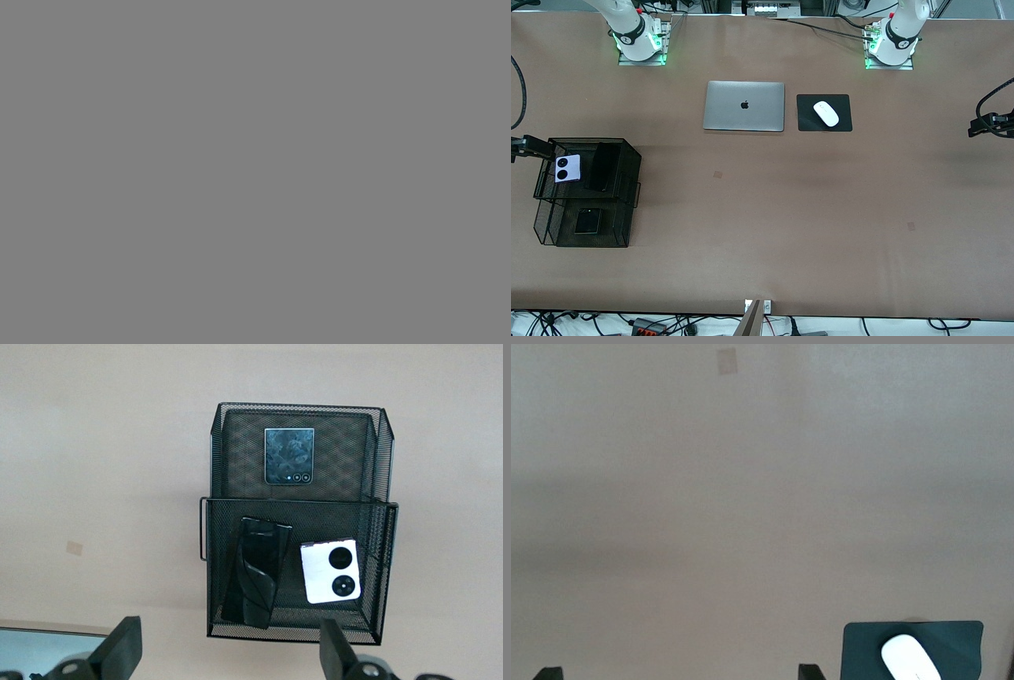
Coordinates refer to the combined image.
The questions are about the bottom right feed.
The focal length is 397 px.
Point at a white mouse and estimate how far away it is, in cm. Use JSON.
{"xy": [911, 667], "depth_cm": 56.4}
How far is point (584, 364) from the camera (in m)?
0.482
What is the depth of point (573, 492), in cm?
52.0
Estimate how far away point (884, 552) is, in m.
0.544
